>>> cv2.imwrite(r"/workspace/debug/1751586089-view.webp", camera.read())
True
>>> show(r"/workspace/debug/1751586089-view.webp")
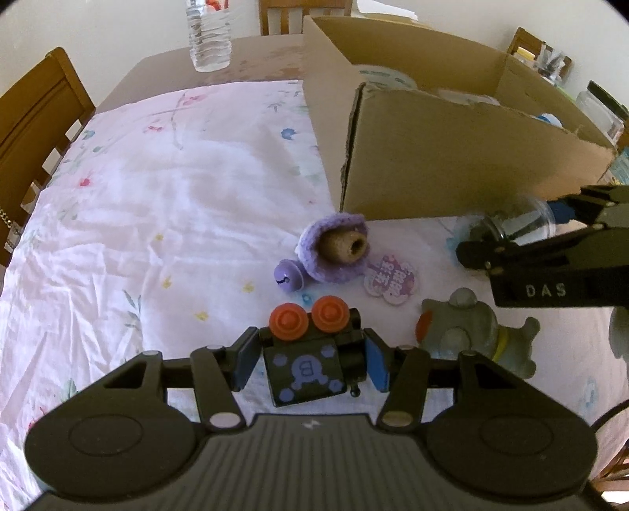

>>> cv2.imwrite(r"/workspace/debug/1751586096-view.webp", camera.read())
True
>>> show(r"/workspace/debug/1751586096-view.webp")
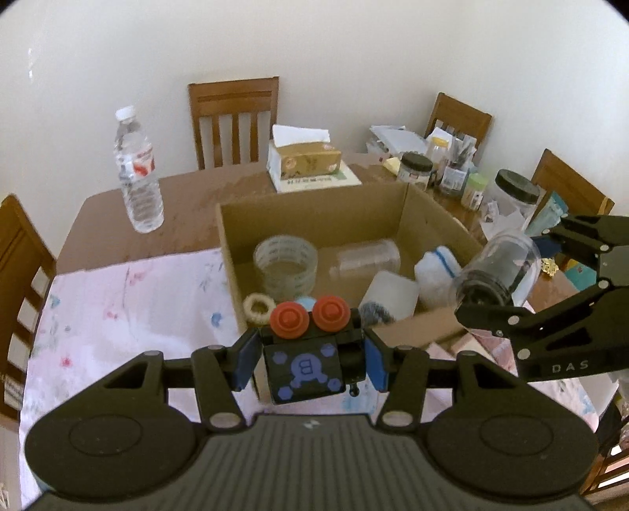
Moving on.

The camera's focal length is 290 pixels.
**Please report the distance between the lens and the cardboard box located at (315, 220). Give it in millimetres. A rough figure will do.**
408

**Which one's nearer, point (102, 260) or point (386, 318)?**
point (386, 318)

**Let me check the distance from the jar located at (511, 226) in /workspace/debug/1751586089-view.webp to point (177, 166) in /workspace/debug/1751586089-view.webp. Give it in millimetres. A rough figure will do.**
275

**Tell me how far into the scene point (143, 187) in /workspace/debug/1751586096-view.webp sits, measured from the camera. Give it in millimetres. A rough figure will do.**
407

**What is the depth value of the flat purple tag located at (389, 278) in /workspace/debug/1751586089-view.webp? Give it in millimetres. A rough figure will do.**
186

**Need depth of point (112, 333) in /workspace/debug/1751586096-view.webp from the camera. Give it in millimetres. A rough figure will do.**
300

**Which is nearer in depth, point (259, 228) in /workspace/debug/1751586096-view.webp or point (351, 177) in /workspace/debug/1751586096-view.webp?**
point (259, 228) in /workspace/debug/1751586096-view.webp

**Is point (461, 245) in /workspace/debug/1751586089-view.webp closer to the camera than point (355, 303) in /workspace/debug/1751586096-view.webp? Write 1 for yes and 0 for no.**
1

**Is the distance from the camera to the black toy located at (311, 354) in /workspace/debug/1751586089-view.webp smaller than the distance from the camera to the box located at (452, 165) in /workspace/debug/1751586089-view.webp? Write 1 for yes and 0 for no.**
1

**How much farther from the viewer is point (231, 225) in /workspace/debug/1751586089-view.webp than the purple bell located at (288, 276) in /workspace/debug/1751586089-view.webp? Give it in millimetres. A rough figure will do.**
35

